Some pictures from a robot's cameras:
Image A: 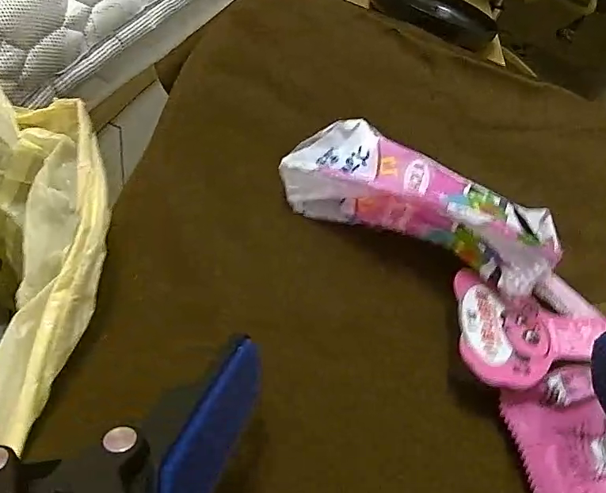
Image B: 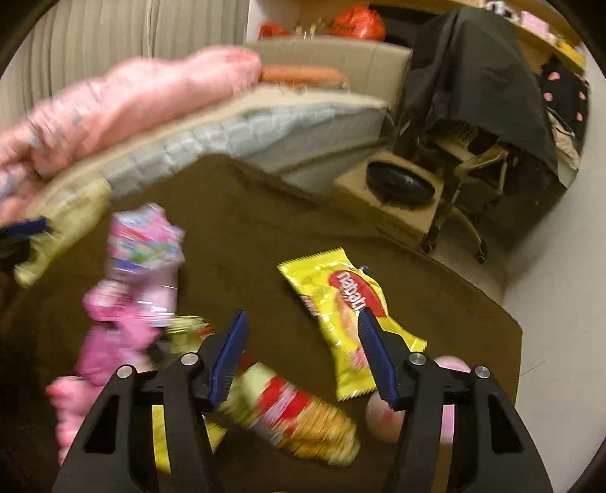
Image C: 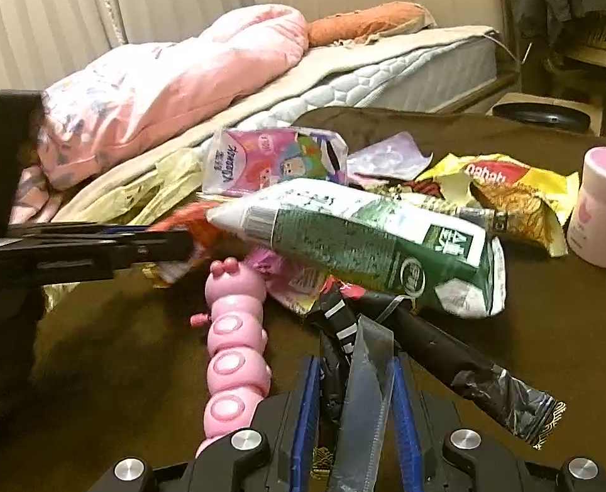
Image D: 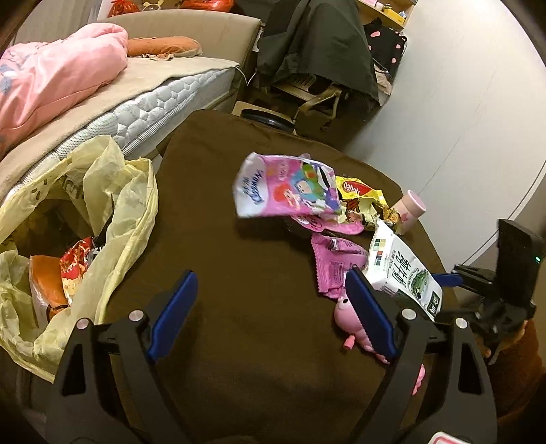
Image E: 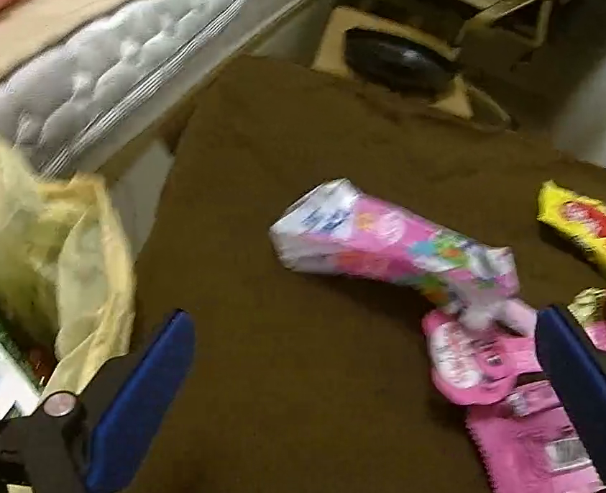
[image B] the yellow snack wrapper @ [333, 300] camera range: 18.5 centimetres
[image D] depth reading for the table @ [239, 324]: 12.9 centimetres
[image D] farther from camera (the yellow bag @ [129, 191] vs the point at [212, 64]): the point at [212, 64]
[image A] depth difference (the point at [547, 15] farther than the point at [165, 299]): 85.1 centimetres
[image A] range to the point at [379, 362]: 16.6 centimetres
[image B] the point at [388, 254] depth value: 22.3 centimetres
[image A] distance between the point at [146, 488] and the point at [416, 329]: 12.8 centimetres
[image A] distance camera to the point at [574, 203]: 25.9 centimetres
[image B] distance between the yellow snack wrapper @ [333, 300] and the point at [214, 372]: 12.8 centimetres
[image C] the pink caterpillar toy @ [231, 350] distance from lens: 19.0 centimetres
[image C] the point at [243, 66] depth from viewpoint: 73.3 centimetres
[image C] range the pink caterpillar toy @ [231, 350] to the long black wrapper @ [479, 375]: 12.2 centimetres
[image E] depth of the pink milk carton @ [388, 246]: 21.1 centimetres
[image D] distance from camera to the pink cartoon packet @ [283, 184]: 17.9 centimetres
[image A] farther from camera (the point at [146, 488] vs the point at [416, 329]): the point at [416, 329]
